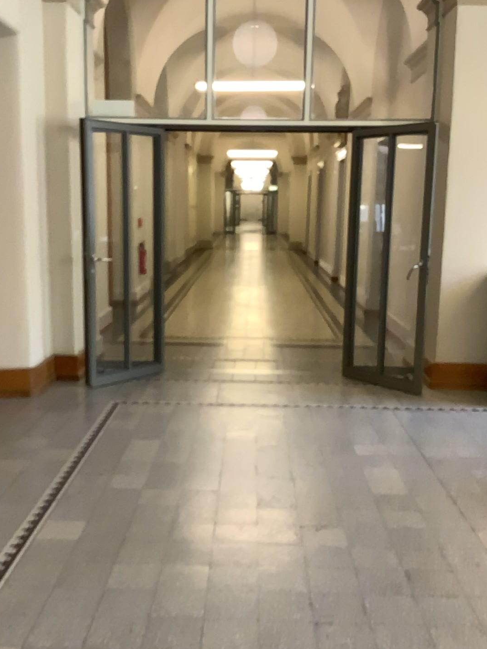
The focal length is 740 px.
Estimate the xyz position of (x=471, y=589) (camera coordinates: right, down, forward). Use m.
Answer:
(0.90, 1.04, 2.92)

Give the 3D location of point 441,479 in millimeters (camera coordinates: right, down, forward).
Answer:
(1077, 847, 4050)

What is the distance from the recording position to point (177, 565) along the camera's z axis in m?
3.07

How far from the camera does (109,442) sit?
4.59m

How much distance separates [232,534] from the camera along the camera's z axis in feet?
11.0

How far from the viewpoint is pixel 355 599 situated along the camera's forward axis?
9.26 ft

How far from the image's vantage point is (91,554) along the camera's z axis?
10.3 ft

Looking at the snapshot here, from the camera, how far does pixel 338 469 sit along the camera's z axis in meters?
4.19

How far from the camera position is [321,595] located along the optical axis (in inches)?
112

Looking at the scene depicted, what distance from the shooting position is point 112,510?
142 inches

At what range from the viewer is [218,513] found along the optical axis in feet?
11.7
